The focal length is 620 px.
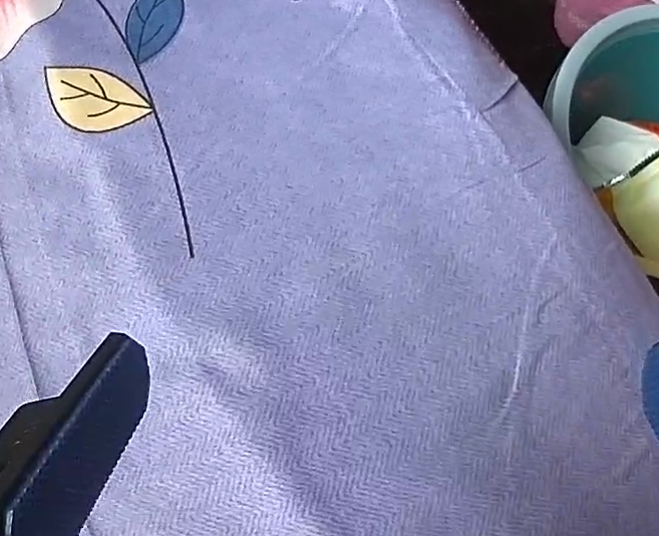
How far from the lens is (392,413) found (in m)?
0.195

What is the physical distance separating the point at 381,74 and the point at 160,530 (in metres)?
0.190

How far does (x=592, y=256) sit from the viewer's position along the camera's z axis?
21.2cm

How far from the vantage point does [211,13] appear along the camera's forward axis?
0.253 metres

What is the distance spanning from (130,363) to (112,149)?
142 mm

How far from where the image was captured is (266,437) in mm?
191

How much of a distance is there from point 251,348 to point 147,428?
0.145 feet

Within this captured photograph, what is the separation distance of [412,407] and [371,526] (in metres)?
0.042

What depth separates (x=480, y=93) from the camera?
0.769ft

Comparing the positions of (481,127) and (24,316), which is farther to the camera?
(481,127)

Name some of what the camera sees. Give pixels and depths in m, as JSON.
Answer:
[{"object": "lilac cover", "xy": [229, 224], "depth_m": 0.217}]

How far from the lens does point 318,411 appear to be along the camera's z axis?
19.5 cm

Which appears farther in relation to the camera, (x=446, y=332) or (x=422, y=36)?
(x=422, y=36)

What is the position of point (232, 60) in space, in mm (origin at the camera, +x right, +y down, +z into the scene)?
(-42, -85, 244)

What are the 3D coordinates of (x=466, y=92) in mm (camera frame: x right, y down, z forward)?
(55, -69, 234)

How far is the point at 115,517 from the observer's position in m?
0.181

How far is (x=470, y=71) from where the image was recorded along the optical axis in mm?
239
